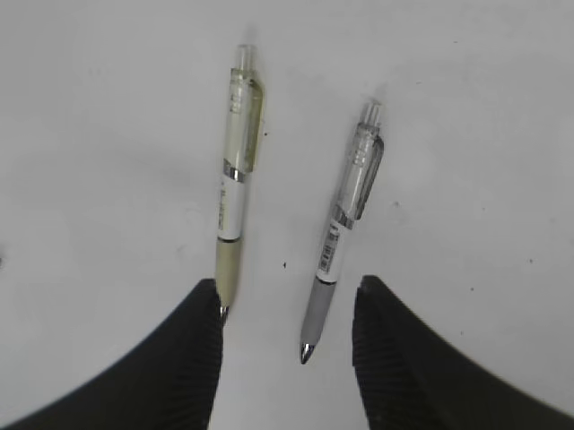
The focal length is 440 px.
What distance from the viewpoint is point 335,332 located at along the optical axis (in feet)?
0.830

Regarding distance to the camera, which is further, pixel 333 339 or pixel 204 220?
pixel 333 339

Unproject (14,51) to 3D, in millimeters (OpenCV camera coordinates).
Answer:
(-128, -69, 207)

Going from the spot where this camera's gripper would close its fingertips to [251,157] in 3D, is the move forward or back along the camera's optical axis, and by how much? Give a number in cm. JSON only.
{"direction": "forward", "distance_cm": 9.5}

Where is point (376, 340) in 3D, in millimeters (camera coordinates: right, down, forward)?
(19, 31, 95)

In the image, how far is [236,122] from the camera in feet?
0.680

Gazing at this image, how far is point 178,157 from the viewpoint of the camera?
22.1 centimetres

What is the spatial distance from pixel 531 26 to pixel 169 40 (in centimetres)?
16.5

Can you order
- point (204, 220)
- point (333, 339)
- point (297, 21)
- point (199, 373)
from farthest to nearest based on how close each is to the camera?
point (333, 339)
point (204, 220)
point (297, 21)
point (199, 373)

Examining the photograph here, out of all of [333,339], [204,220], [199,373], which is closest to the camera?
[199,373]

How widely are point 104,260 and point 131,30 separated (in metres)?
0.120

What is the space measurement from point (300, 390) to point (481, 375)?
0.213 meters

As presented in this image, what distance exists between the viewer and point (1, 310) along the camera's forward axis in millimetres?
251

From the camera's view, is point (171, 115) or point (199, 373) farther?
point (171, 115)

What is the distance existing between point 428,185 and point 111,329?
0.633ft

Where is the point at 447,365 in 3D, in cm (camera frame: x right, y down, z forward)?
(2.7, 2.9, 7.7)

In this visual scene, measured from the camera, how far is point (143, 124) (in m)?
0.217

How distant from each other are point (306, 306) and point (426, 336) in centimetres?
16.5

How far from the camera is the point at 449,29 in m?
0.201

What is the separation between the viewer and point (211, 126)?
216mm

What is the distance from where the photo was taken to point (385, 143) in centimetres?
21.8

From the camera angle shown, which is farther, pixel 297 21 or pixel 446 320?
pixel 446 320

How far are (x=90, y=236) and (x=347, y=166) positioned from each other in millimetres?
141

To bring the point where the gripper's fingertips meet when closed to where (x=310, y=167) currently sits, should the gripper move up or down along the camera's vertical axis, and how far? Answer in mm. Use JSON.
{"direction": "up", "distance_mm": 41}

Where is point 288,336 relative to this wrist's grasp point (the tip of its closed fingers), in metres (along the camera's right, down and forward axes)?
(0.001, 0.054, 0.133)

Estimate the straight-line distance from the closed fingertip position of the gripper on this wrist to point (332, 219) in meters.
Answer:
0.107

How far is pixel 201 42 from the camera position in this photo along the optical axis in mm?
204
